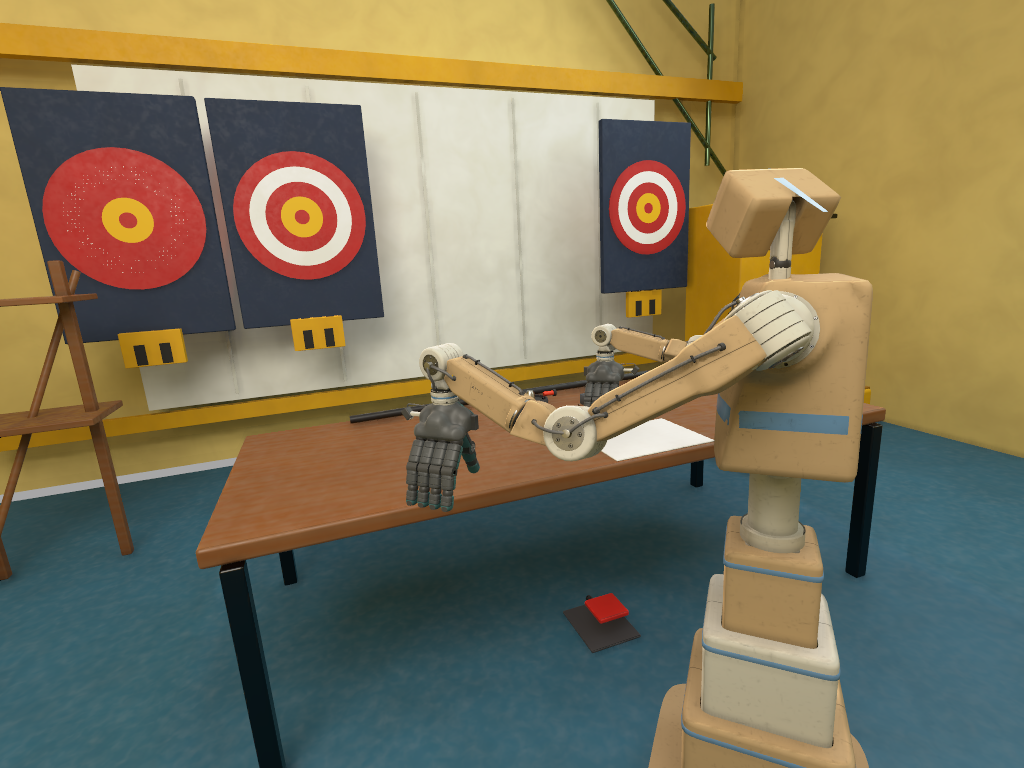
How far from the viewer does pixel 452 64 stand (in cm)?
403.6

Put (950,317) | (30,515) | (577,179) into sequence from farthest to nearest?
(577,179)
(950,317)
(30,515)

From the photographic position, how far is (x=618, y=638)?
6.612 feet

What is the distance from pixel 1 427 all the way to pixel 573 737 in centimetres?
291.1

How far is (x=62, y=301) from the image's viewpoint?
94.19 inches

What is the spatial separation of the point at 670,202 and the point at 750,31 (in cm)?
230.2

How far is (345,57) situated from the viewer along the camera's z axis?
148.55 inches

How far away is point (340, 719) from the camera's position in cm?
173.4

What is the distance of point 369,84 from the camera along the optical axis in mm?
3880

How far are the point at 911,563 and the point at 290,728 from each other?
106.86 inches

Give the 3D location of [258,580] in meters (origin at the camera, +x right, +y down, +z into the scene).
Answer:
(-1.262, 0.978, 2.555)

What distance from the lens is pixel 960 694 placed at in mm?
1698

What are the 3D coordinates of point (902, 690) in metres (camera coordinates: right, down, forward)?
(1.312, 1.030, 1.725)

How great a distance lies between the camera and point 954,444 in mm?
3761

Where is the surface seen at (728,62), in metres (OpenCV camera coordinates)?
(2.199, -3.265, 5.214)

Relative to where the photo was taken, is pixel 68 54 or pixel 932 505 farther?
pixel 68 54

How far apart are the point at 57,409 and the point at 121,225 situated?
117.8 cm

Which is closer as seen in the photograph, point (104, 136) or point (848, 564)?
point (848, 564)

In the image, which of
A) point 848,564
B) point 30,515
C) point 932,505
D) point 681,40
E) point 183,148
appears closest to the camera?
point 848,564

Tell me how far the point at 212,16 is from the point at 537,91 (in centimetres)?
247.6

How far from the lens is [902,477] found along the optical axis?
328.1 cm

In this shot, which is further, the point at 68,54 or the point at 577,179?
the point at 577,179

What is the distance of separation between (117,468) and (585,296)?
416.6 centimetres
